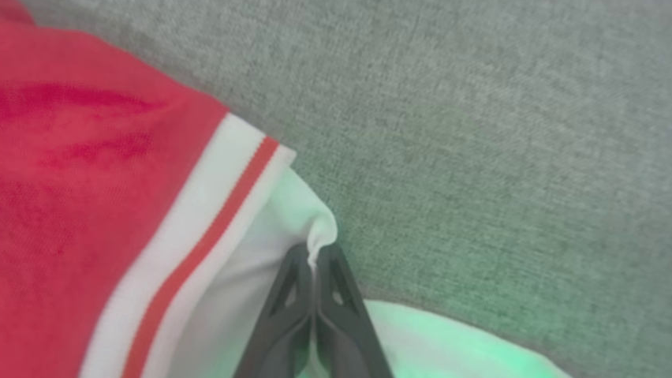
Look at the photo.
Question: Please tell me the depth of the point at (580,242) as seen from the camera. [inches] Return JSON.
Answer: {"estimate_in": 4.5}

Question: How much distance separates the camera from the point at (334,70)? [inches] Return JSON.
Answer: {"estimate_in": 4.3}

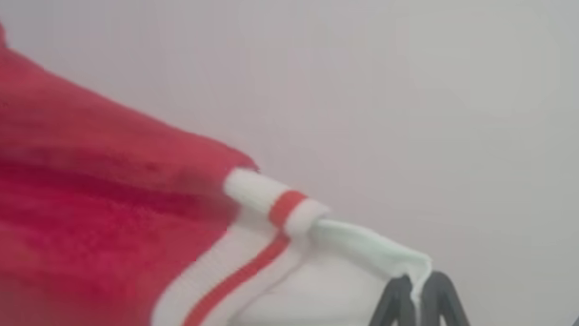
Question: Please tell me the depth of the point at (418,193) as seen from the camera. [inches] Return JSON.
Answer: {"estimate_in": 13.7}

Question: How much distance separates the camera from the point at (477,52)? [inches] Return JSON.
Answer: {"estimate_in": 11.3}

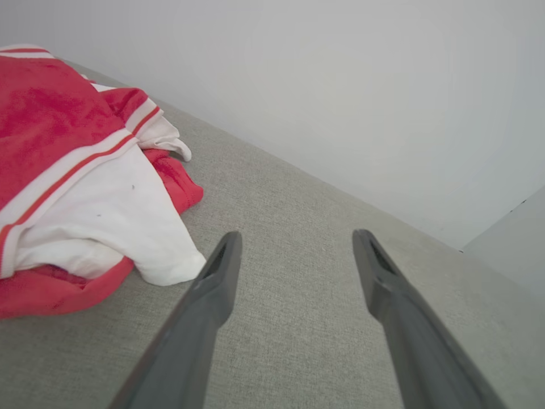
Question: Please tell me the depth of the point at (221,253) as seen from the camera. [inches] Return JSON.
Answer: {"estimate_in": 3.8}

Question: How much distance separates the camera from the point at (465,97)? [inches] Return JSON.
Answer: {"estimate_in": 19.7}

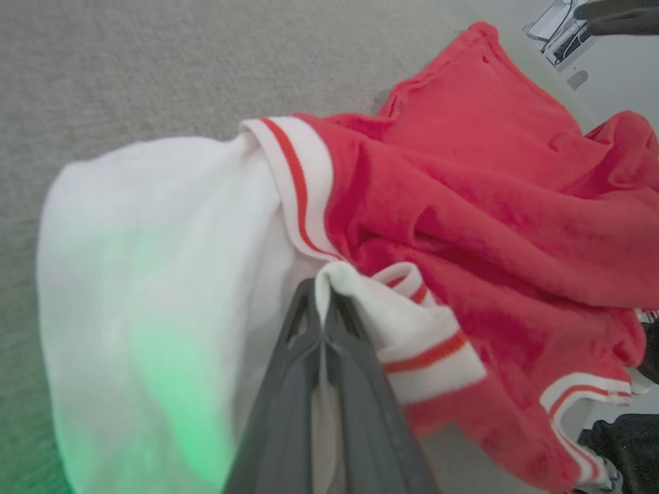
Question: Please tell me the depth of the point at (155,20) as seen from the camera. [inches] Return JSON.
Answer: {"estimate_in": 5.6}

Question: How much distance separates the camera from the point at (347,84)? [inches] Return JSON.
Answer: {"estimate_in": 7.1}

